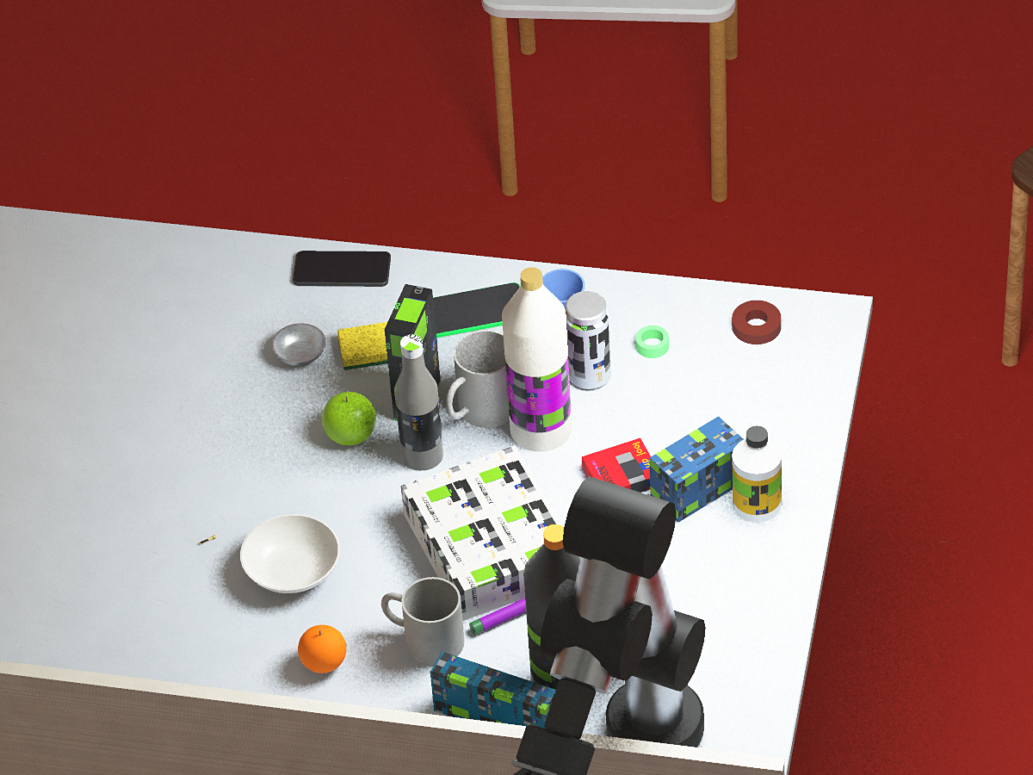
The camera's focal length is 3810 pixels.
Input: Distance of the box at 695,468 relative to the phone at 342,269?
A) 0.7 metres
B) 0.3 metres
C) 1.5 metres
D) 3.0 metres
Output: A) 0.7 metres
Input: How far is the bowl at 290,553 away from the marker at 497,616?
A) 0.5 metres
B) 0.3 metres
C) 0.8 metres
D) 1.2 metres
Output: B) 0.3 metres
Input: Note to self: check how much farther pixel 307,124 is from the camera than the bowl at 290,553.
A) 0.4 metres
B) 1.8 metres
C) 0.9 metres
Output: B) 1.8 metres
